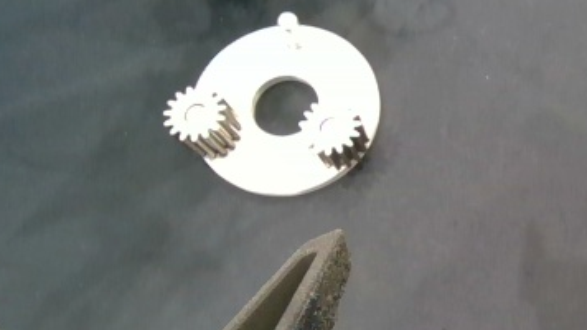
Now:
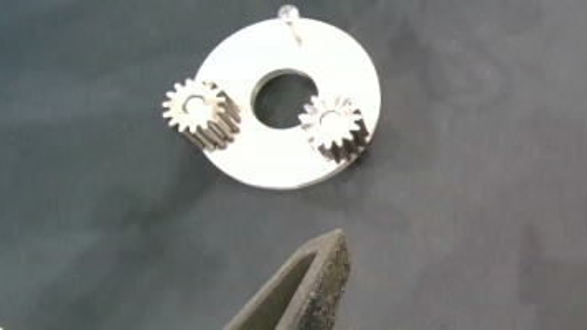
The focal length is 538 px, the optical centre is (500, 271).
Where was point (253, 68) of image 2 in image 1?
[253, 75]
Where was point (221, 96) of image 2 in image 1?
[222, 104]
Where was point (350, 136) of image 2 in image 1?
[350, 142]
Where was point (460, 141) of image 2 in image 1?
[460, 145]
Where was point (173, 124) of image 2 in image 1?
[175, 133]
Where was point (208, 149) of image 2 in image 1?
[209, 157]
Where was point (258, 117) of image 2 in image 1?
[258, 124]
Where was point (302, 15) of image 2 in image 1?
[301, 22]
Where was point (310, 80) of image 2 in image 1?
[310, 86]
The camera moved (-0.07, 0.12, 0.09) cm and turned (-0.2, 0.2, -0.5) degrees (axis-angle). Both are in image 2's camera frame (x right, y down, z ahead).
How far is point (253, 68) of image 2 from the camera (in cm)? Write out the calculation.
Same point in image 1: (253, 75)
Lens distortion: small
With the camera's turn undone = (253, 75) rotated by (0.2, -0.2, 0.5) degrees = (252, 70)
Disparity in y = 70 − 68 = 2 px, too small to triangulate
Depth ≈ 39.7 cm
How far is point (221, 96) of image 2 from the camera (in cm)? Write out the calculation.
Same point in image 1: (222, 104)
Lens distortion: small
With the camera's turn undone = (222, 104) rotated by (0.2, -0.2, 0.5) degrees = (221, 99)
Disparity in y = 99 − 96 = 3 px, too small to triangulate
Depth ≈ 36.8 cm
